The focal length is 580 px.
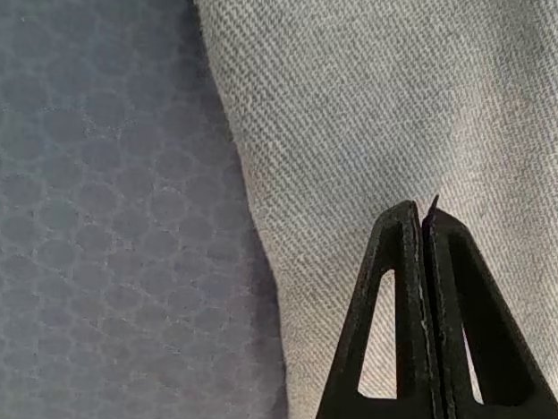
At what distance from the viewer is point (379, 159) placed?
11.9 cm

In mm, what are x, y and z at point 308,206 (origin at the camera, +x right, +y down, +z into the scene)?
(6, -1, 120)

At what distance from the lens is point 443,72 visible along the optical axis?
114mm

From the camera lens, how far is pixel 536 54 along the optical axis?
0.367ft

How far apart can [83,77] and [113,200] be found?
2.5 centimetres

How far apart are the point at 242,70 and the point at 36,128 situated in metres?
0.04

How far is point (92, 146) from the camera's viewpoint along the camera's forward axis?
0.12 metres

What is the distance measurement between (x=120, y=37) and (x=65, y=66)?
11 mm

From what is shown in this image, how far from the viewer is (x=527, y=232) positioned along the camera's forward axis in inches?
5.44

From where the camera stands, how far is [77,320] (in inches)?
5.42

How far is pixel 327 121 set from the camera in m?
0.11

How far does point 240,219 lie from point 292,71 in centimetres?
3.8

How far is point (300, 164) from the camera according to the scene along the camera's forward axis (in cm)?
11.5

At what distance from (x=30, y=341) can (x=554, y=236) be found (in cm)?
12.7

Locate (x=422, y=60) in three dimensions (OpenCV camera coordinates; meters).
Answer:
(0.028, -0.029, 0.112)

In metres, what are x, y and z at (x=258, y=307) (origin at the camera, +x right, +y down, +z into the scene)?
(-0.004, 0.024, 0.144)

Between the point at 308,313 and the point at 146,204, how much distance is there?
0.04m

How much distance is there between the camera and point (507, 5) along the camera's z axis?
10.8 cm
